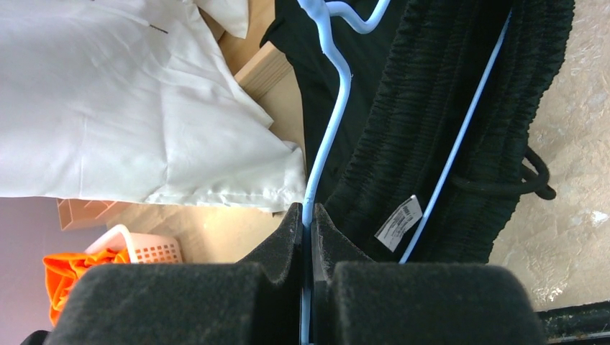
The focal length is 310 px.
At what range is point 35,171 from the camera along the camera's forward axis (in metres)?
0.229

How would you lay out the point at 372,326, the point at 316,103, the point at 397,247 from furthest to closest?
the point at 316,103
the point at 397,247
the point at 372,326

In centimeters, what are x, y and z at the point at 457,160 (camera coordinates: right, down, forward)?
(9.7, -1.1, 20.5)

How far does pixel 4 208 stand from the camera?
713mm

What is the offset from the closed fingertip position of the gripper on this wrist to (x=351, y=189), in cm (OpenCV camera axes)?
(2.6, -0.8, 3.6)

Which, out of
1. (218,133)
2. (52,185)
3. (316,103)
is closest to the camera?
(52,185)

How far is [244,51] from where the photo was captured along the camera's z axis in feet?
1.514

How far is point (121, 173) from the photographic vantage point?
10.39 inches

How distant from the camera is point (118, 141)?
27.0 cm

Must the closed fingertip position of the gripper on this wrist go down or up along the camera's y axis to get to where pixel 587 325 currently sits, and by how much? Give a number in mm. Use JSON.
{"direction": "down", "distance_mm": 103}

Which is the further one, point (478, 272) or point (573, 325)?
point (573, 325)

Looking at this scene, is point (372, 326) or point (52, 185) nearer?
point (372, 326)

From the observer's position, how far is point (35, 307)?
680mm

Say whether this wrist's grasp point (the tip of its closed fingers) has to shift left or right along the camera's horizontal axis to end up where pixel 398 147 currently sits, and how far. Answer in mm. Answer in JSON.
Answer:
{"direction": "right", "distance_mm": 54}

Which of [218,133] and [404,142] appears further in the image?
[218,133]

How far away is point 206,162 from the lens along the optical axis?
12.18 inches

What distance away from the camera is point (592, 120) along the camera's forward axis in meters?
0.239

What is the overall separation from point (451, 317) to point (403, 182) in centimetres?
16.6

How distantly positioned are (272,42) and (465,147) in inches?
10.08

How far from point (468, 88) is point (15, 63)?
0.331m

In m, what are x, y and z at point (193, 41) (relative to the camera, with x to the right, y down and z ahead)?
(-0.150, -0.174, 0.396)

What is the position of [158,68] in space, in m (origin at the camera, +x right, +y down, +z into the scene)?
(-0.177, -0.127, 0.360)

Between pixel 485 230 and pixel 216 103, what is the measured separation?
30.3 cm

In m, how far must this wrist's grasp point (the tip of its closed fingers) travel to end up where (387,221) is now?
0.062

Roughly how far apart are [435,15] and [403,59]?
1.14 inches

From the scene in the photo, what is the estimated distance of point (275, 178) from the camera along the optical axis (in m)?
0.383

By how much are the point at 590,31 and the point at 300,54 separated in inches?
10.00
